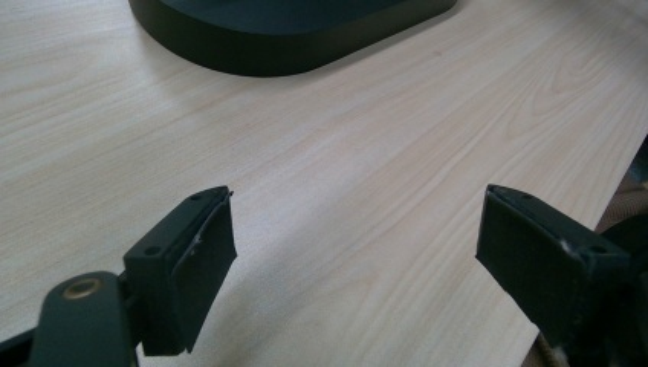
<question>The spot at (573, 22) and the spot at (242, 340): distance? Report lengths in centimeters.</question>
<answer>It's about 41.1 centimeters.</answer>
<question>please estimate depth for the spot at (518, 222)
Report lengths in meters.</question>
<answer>The spot at (518, 222) sits about 0.079 meters away.</answer>
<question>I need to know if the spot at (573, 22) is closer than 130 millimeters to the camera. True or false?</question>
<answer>false</answer>
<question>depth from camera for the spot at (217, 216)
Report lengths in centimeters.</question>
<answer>Around 8.5 centimeters.</answer>
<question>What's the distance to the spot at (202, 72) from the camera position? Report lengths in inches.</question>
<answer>7.2 inches or so.</answer>
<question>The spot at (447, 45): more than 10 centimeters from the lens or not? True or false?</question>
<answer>true</answer>
